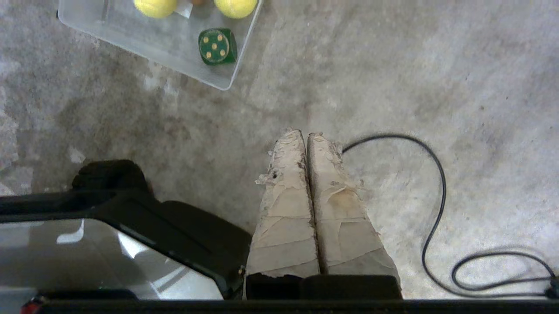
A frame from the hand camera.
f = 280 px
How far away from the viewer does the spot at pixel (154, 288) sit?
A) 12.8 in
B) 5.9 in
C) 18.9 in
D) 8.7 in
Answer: A
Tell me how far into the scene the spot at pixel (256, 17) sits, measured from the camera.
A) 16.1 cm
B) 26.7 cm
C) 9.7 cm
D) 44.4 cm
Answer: D
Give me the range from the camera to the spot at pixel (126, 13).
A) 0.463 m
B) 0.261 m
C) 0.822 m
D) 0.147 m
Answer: A
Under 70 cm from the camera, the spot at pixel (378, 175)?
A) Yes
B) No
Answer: A
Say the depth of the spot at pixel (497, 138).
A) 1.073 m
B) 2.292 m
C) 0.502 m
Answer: C
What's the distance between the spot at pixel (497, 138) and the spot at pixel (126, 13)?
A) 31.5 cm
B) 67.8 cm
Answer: B
